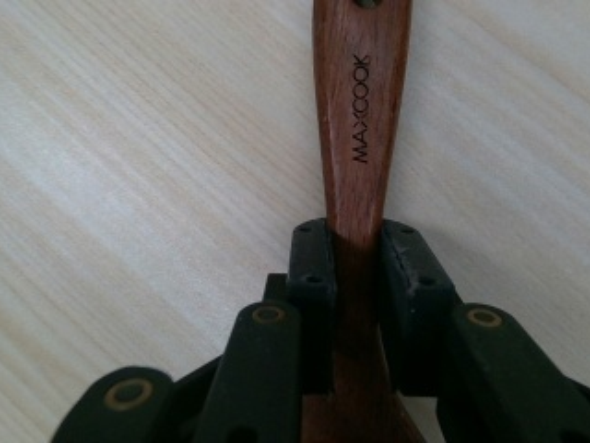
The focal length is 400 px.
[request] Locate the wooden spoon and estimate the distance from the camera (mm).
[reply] <364, 111>, 81 millimeters
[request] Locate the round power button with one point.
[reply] Not in view.
